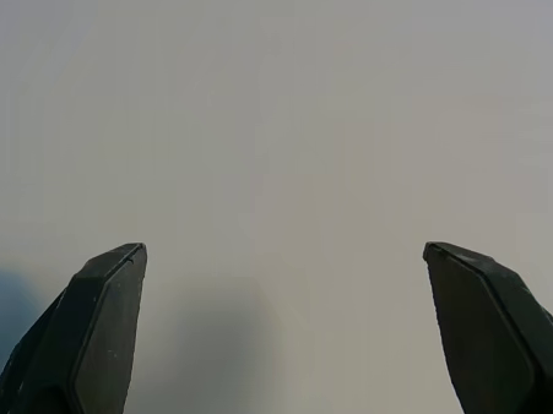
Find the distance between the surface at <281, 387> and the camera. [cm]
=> I'd say 19.7 centimeters.
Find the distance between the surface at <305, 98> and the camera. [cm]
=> I'd say 29.4 centimeters.
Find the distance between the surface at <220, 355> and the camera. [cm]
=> I'd say 20.1 centimeters.
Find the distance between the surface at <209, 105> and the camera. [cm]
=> I'd say 28.1 centimeters.
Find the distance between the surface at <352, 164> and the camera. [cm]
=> I'd say 27.0 centimeters.
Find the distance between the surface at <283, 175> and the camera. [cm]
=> I'd say 25.9 centimeters.
